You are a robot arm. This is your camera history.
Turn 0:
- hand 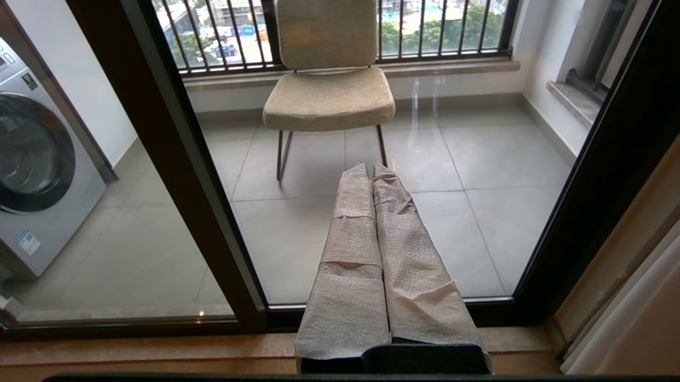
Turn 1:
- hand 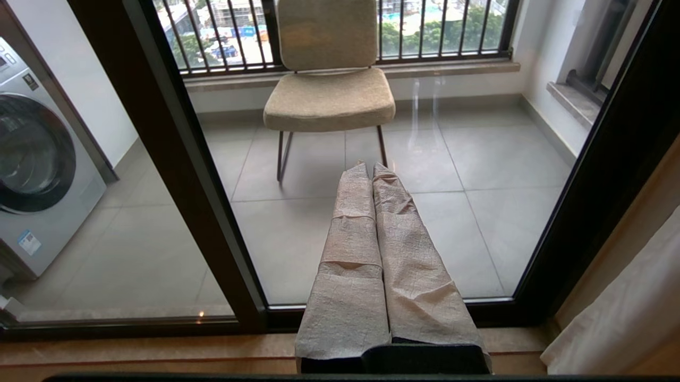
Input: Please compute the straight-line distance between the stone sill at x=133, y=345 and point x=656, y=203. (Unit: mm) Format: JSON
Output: {"result_mm": 1408}
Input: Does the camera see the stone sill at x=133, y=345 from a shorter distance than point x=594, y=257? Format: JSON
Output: {"result": false}
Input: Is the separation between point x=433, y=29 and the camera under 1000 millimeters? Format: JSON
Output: {"result": false}
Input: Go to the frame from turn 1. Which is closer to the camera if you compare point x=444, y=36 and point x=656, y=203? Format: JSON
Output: {"result": "point x=656, y=203"}
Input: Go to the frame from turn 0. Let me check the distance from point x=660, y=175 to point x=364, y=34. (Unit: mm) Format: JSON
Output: {"result_mm": 1259}
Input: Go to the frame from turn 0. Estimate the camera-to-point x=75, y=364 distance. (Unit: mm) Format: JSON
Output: {"result_mm": 1073}
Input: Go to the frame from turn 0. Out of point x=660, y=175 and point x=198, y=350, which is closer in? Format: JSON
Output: {"result": "point x=660, y=175"}
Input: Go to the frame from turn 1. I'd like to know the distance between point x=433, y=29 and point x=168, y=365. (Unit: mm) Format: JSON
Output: {"result_mm": 1824}
